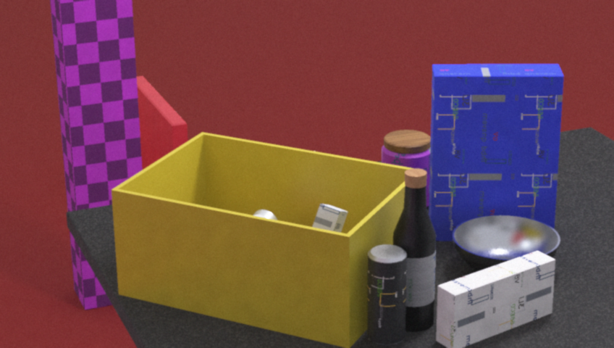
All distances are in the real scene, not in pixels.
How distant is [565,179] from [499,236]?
0.329 m

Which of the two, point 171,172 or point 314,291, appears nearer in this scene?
point 314,291

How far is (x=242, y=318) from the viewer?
1.983 m

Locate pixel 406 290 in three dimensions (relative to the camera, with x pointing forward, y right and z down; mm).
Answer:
(1935, 139, 162)

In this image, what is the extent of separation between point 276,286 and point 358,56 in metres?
3.630

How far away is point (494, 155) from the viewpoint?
2174 mm

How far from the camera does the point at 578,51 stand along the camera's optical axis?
554.1 centimetres

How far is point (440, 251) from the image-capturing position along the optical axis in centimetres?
219.9

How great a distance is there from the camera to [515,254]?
2171mm

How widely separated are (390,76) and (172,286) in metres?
3.335

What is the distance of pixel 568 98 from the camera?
5.020 m

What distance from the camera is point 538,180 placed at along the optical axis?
218.8 centimetres

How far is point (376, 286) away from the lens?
188.8 cm

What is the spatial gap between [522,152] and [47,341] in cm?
163.4

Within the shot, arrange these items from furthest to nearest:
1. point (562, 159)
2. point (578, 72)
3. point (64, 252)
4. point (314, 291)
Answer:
point (578, 72) > point (64, 252) > point (562, 159) > point (314, 291)

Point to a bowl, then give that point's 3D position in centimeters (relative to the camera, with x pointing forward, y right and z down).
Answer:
(502, 239), at (218.8, 30.8, 10.3)

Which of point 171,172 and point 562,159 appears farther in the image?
point 562,159

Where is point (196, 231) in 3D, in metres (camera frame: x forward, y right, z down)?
(1.965, -0.157, 0.082)

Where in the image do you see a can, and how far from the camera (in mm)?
[387, 295], 1887 mm
